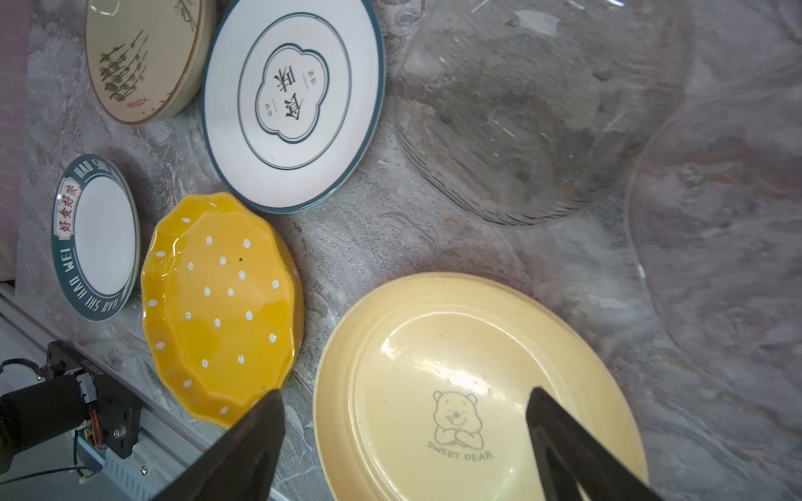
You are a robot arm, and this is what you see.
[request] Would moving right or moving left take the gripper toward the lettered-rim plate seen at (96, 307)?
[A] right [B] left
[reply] B
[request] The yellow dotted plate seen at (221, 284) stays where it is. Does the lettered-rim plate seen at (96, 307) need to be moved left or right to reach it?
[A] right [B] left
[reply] A
